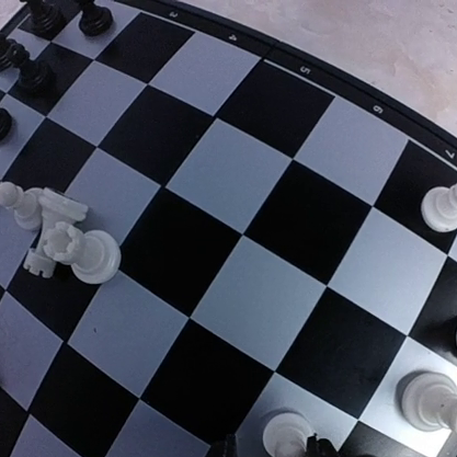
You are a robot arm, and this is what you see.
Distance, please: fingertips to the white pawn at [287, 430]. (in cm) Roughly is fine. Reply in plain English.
Measured at the fingertips, my distance to the white pawn at [287, 430] is 2 cm.
